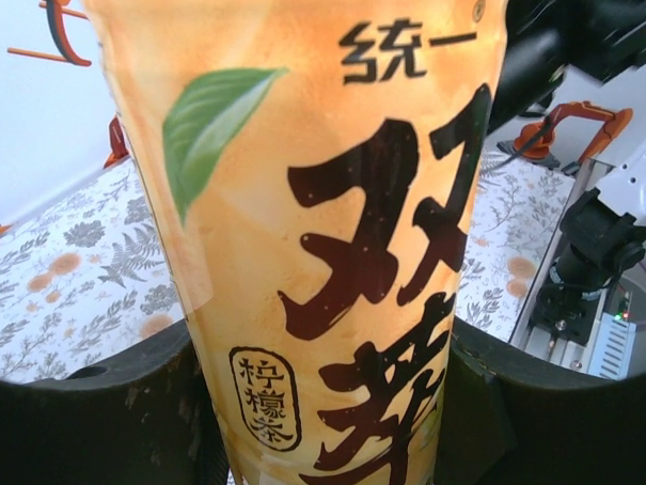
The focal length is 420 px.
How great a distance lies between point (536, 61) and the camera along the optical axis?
234 millimetres

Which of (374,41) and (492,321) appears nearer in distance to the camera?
(374,41)

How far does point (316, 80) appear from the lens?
0.043 m

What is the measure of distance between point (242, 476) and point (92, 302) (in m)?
0.554

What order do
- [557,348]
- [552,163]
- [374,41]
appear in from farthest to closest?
1. [552,163]
2. [557,348]
3. [374,41]

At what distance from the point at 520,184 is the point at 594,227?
0.261 m

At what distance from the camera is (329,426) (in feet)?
0.230

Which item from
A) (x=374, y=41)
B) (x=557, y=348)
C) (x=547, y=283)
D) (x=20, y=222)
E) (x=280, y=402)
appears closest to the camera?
(x=374, y=41)

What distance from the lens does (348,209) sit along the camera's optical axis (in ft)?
0.167

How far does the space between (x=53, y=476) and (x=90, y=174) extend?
32.62 inches

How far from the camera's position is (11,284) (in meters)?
0.581

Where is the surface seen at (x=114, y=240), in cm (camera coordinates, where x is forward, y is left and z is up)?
(63.6, 31.8, 0.2)

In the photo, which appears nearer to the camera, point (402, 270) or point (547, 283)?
point (402, 270)

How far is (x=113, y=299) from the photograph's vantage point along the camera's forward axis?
22.19 inches

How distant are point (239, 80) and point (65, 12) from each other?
2.518 feet

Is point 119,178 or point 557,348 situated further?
point 119,178

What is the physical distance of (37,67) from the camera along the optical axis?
2.047 ft

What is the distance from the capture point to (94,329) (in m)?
0.534

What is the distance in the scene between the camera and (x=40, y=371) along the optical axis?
0.496 metres

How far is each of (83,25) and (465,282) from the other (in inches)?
27.67

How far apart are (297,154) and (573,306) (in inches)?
23.92

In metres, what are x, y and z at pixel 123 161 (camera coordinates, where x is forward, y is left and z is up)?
(0.776, 0.372, 0.150)

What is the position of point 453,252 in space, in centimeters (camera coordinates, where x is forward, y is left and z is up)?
(6.4, -2.0, -0.2)
